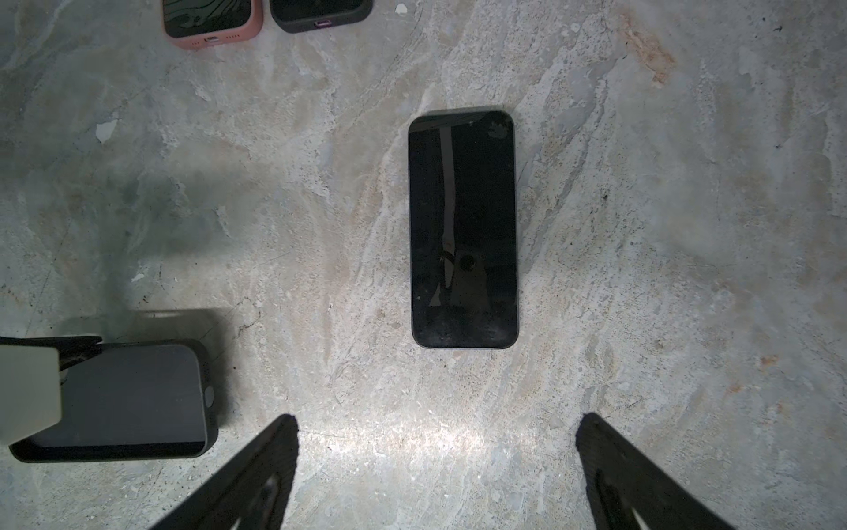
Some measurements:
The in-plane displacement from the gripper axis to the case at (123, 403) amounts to 23cm left and 10cm down.
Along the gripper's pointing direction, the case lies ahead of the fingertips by 9cm.
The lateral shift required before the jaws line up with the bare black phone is 2cm right.
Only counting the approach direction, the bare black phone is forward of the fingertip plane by 12cm.
